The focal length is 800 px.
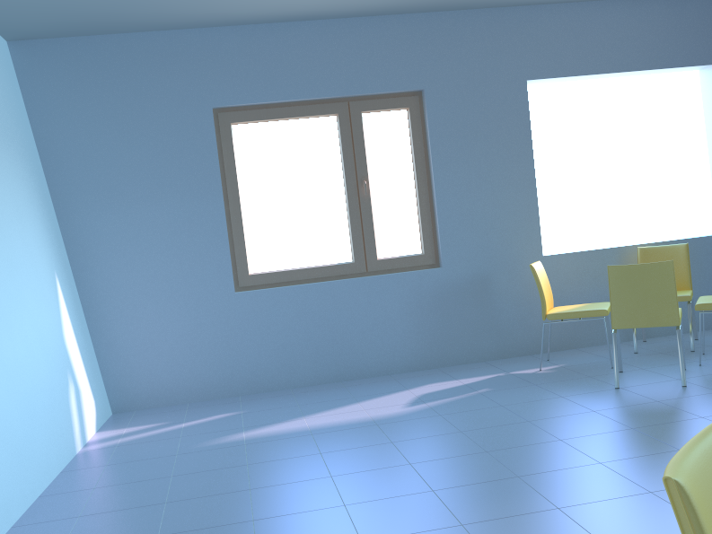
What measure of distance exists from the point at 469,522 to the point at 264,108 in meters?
3.57

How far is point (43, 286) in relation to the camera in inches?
172

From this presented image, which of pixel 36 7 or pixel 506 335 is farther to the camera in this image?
pixel 506 335

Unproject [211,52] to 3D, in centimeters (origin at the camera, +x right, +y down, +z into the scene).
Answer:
(-97, -144, 538)

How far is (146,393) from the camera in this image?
5.37 metres

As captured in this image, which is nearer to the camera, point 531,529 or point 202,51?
point 531,529

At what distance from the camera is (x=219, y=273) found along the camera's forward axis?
214 inches

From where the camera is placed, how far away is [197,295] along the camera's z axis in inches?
213

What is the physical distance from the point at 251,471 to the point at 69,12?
292 cm

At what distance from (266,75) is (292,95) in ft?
0.71

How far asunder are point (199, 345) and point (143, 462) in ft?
4.88

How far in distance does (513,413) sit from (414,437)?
0.60 m

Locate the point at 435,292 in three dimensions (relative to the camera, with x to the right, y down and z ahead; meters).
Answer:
(0.57, 0.18, 5.68)

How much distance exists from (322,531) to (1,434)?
1.43 metres

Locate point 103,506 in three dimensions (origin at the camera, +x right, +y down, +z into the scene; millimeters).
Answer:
(-1074, 1021, 3360)

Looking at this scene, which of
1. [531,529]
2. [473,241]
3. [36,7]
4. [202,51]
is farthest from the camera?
[473,241]

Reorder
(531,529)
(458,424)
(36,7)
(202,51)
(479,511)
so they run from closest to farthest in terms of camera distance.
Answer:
1. (531,529)
2. (479,511)
3. (458,424)
4. (36,7)
5. (202,51)

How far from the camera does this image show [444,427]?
13.2ft

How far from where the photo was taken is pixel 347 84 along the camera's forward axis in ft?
18.2

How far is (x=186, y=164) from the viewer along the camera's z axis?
212 inches

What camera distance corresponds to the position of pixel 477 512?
2.83 m

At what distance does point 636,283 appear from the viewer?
14.4ft

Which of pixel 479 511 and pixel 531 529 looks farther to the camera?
pixel 479 511
